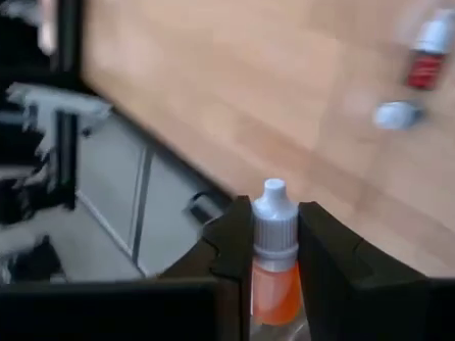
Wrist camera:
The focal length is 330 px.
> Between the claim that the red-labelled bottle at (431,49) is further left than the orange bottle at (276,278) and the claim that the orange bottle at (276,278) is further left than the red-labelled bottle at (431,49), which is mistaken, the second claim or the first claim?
the first claim
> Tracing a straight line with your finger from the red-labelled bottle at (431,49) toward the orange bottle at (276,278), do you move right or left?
left
